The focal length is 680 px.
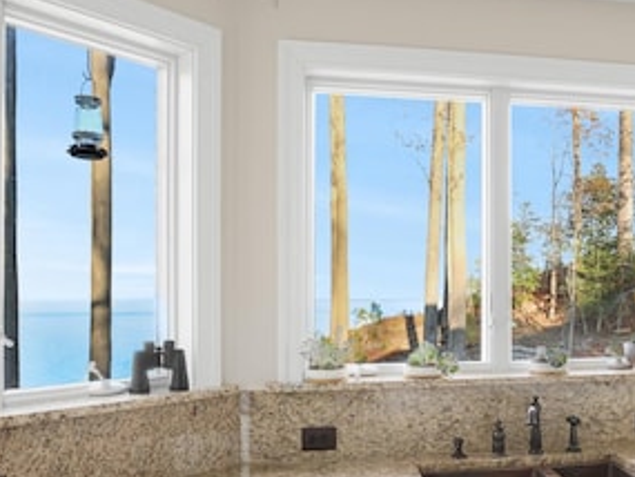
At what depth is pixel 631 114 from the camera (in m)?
3.01

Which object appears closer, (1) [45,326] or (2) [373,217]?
(1) [45,326]

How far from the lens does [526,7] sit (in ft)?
9.41

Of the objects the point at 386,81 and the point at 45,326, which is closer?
the point at 45,326

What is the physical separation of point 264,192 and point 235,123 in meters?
0.29

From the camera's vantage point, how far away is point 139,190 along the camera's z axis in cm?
275

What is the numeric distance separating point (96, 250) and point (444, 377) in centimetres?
137

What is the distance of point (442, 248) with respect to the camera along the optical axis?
2.98 m

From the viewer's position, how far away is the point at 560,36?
287cm

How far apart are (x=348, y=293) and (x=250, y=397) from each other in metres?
0.60

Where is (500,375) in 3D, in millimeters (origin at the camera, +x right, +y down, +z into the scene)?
(786, 590, 2805)

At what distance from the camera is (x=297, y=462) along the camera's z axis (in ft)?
8.66

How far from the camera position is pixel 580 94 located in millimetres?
2983

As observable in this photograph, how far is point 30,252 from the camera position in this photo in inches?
97.6

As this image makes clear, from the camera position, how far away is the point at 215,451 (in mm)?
2611

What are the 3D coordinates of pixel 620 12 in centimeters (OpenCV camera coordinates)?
(134, -101, 287)

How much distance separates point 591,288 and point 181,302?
69.2 inches

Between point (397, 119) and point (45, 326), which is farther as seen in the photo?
point (397, 119)

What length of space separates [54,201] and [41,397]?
0.65 meters

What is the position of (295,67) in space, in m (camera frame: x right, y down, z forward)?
(-0.06, -0.67, 2.84)

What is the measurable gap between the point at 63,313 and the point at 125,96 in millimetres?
809
